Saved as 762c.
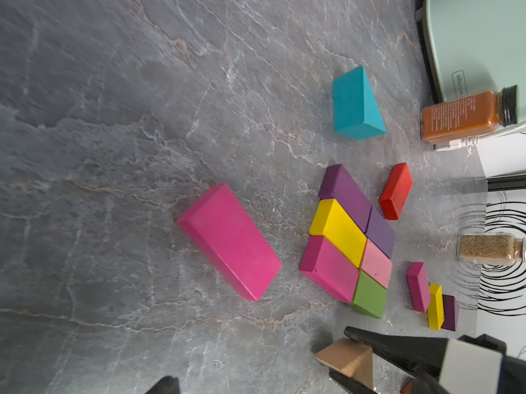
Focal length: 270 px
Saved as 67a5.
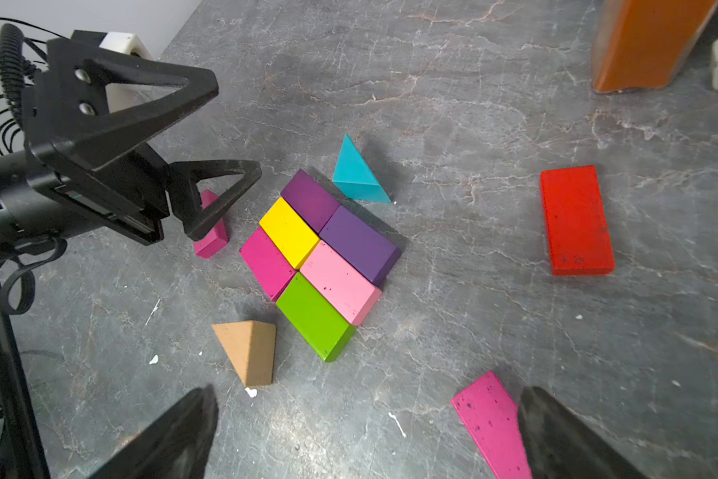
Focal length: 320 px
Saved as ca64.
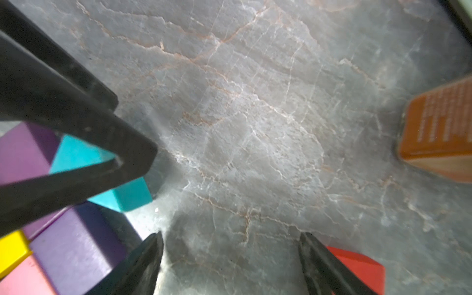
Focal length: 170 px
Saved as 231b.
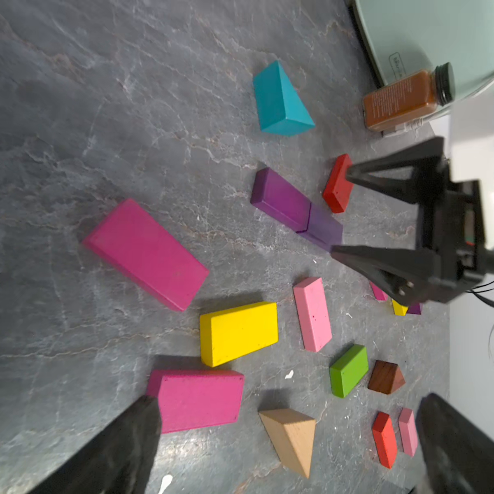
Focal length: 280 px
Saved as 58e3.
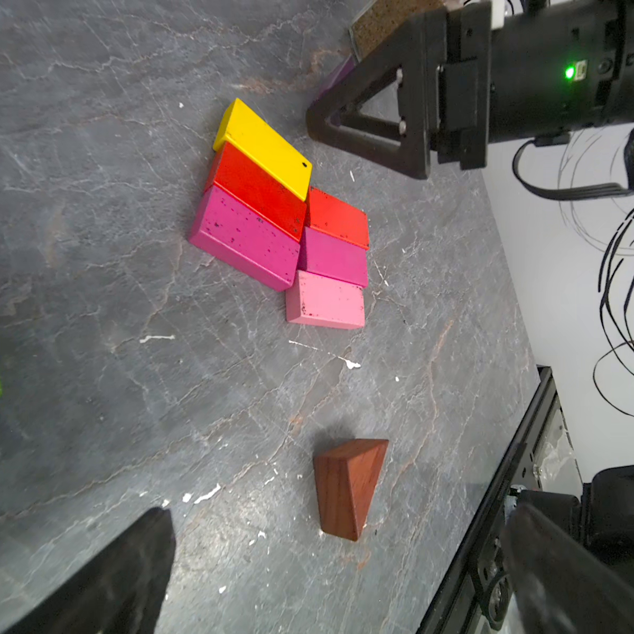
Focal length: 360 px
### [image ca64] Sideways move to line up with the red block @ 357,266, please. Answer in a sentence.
That's 6.5 centimeters to the right.

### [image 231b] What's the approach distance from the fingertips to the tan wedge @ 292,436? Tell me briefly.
About 6.2 centimeters.

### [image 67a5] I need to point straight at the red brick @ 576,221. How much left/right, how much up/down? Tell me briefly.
12.1 centimeters to the right and 0.6 centimeters up.

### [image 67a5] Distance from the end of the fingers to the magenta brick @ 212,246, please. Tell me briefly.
Estimated at 25.2 centimeters.

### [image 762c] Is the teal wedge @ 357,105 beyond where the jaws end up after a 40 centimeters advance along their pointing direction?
no

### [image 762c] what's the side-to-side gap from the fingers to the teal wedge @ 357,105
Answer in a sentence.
My estimate is 5.2 centimeters to the right.

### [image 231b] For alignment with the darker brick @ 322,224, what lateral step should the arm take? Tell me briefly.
Looks like 3.6 centimeters to the right.

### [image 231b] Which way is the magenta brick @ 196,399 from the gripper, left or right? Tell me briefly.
The magenta brick @ 196,399? left.

